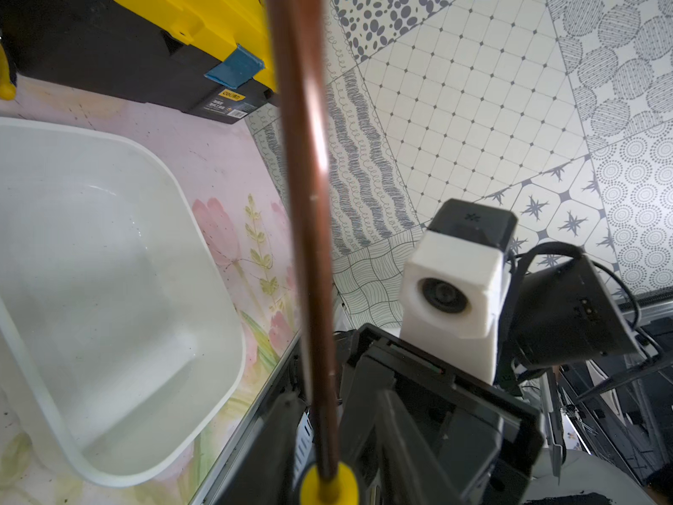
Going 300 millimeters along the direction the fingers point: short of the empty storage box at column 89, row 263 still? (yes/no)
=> no
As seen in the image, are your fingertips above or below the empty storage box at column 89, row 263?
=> below
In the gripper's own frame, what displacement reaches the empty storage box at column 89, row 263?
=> left: 224 millimeters / down: 40 millimeters / forward: 161 millimeters
